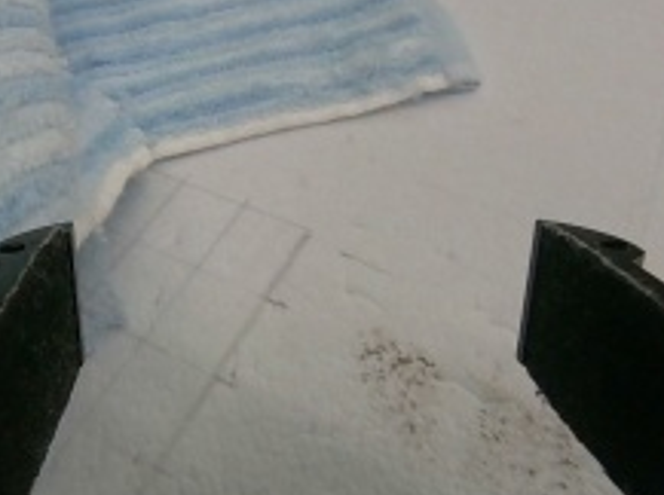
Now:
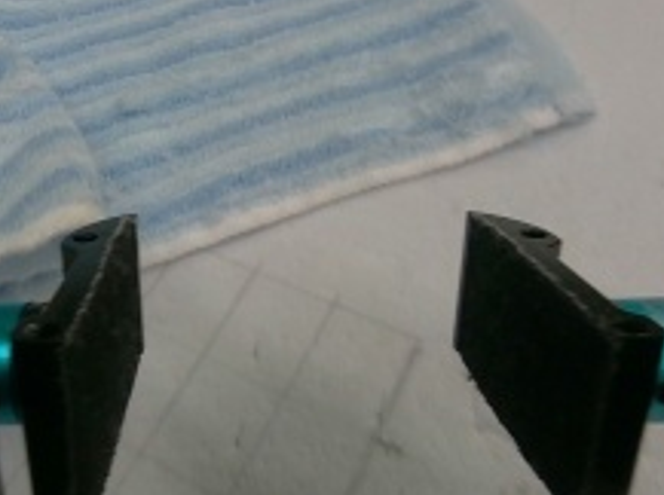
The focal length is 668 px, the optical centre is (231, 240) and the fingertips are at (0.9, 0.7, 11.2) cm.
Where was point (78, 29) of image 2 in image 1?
out of view
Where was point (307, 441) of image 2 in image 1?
[212, 299]
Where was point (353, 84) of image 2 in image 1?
[283, 49]
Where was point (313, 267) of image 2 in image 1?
[230, 179]
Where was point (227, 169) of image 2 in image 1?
[167, 106]
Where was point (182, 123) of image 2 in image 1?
[138, 73]
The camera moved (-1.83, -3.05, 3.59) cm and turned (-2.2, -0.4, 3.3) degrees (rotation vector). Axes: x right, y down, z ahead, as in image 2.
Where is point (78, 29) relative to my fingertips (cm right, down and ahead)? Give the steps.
In image 1: out of view, so can't triangulate
Depth ~ 21.5 cm
Right of the camera = (x - centre x) * depth / focal length = (78 - 231) * 21.5 / 668 = -4.9 cm
Down from the camera = (y - centre y) * depth / focal length = (29 - 240) * 21.5 / 668 = -6.8 cm
From the fingertips = (right, down, depth) - fingertips = (-4.9, -6.8, 21.5) - (0.9, 0.7, 11.2) = (-5.8, -7.5, 10.3) cm
Between the fingers? no
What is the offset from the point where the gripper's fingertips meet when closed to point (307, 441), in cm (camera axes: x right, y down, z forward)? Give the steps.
In image 1: (212, 299)
Lens distortion: small
With the camera's turn undone = (212, 299) rotated by (2.2, 0.4, -3.3) degrees = (219, 274)
Disparity in y = 274 - 441 = -167 px
Pixels from centre = 274 - 240 = 34 px
Depth = (focal length * move down - pixels from centre * move ahead) / disparity = (668 * (-3.05) - 34 * 3.59) / (-167) = (-2037.4 - 122.06) / (-167) = -2159.46 / (-167) = 12.9 cm
Right of the camera = (x - centre x) * depth / focal length = (307 - 231) * 12.9 / 668 = 1.5 cm
Down from the camera = (y - centre y) * depth / focal length = (441 - 240) * 12.9 / 668 = 3.9 cm
From the fingertips = (right, down, depth) - fingertips = (1.5, 3.9, 12.9) - (0.9, 0.7, 11.2) = (0.6, 3.2, 1.7) cm
Between the fingers? no
